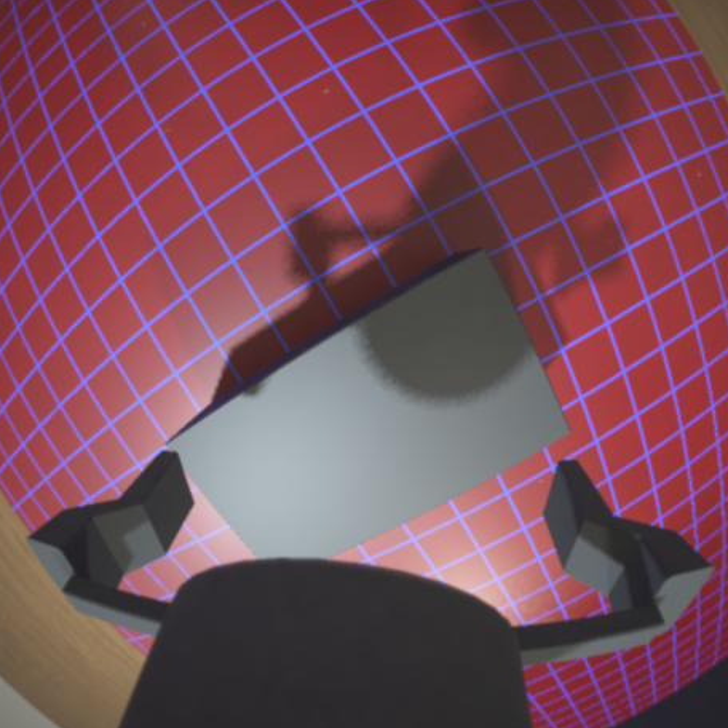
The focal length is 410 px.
the box at (x=377, y=417) vs the spot at (x=609, y=203) nearer camera: box at (x=377, y=417)
the spot at (x=447, y=514) camera depth (cm): 22.4
camera depth of the spot at (x=291, y=307) (cm): 19.9
the spot at (x=433, y=353) observed depth (cm): 14.7
camera-to-spot at (x=431, y=152) distance (cm): 18.0
